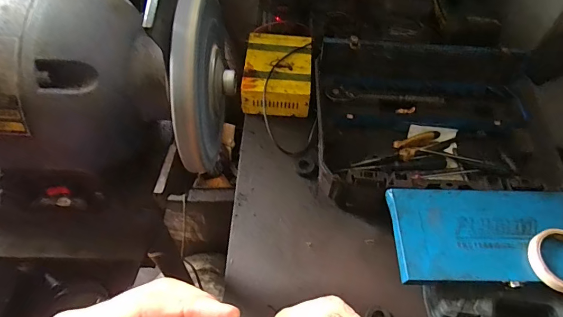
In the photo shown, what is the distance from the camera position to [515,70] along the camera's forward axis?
0.78 metres

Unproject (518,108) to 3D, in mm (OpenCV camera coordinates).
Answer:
(507, -106, 779)

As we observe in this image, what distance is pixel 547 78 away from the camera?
79.6 centimetres

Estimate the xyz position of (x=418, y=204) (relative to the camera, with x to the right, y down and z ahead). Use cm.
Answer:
(22.5, 7.4, 60.9)

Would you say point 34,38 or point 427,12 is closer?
point 34,38

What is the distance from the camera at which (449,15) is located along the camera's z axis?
986mm

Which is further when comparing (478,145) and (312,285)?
(478,145)

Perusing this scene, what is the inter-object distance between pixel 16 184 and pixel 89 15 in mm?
185

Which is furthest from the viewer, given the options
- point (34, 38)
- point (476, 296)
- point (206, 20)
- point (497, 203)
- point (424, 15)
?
point (424, 15)

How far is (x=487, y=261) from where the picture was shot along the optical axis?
0.56 m

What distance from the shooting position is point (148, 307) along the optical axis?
0.20m

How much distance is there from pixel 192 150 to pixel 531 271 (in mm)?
535

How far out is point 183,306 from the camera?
0.637 feet

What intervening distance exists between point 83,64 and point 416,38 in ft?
2.47

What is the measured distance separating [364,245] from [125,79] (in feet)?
1.62

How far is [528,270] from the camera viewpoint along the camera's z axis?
541 mm

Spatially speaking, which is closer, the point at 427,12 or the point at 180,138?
the point at 180,138

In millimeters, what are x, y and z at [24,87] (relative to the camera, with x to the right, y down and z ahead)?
(-153, -43, 236)

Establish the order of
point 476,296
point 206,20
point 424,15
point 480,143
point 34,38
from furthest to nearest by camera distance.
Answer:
point 424,15
point 480,143
point 476,296
point 206,20
point 34,38

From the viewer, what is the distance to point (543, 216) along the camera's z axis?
0.59 m

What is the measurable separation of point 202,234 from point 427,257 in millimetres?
770

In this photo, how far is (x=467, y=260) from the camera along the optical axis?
1.827 ft

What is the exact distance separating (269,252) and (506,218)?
0.39m
